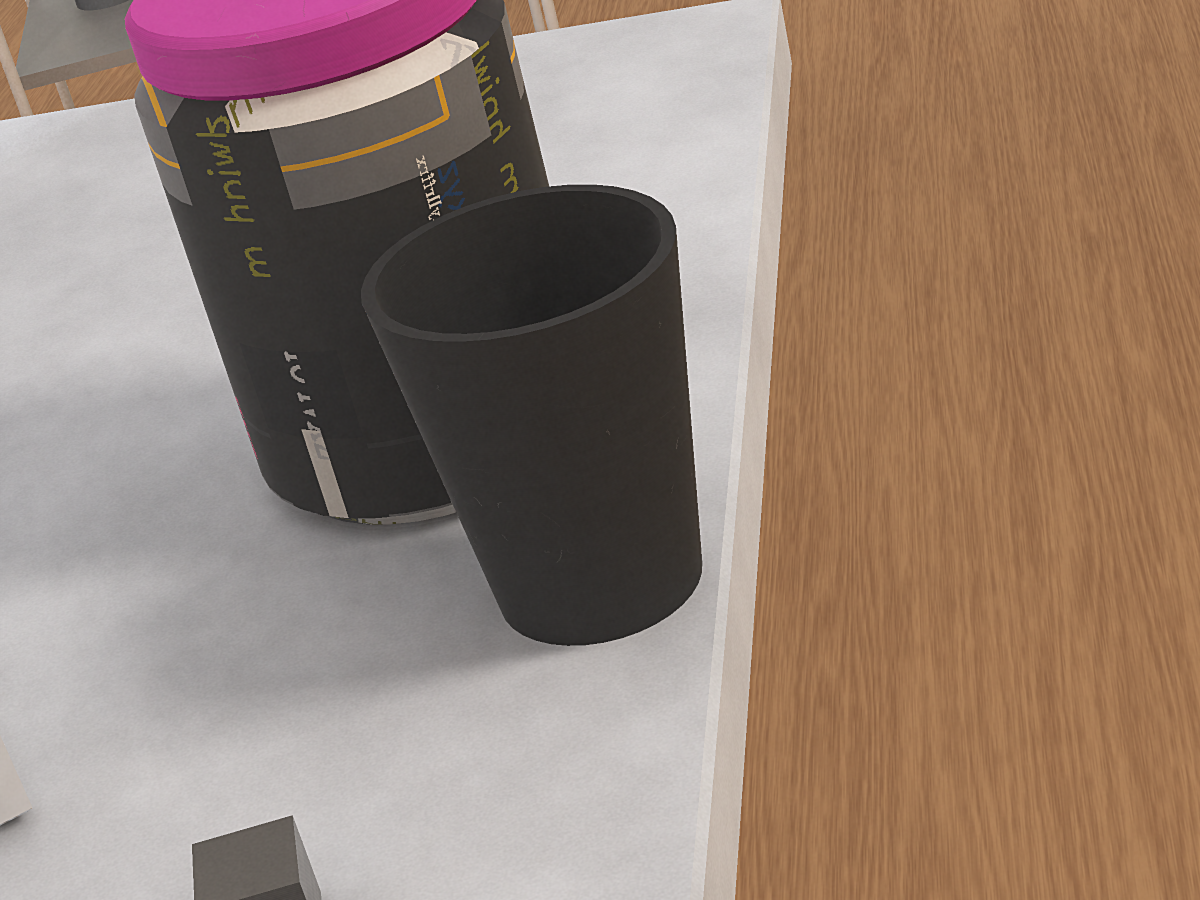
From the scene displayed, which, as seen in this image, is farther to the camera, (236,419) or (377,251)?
(236,419)

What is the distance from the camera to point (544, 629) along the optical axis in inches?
19.09

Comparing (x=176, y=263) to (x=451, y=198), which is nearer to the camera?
(x=451, y=198)

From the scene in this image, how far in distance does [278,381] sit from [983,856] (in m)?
1.053

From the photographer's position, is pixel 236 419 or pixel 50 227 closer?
pixel 236 419

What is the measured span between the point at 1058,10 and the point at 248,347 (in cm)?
227.9

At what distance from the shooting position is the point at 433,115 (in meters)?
0.491

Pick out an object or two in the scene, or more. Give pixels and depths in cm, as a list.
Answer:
- cup (553, 400): 44.3 cm

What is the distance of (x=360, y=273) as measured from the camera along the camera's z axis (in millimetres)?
500

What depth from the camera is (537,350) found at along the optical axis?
1.430ft

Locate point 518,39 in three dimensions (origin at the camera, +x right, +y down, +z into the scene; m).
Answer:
(-0.029, -0.148, 0.806)

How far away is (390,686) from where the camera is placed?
48.7 cm

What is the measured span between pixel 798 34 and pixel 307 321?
2328 millimetres

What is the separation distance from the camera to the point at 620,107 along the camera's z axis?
2.405 ft

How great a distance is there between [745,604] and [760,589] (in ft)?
4.196

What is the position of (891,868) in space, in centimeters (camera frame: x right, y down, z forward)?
(19.4, 27.8, 149.0)

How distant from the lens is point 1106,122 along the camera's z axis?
237.4cm

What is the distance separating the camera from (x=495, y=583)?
1.596 ft
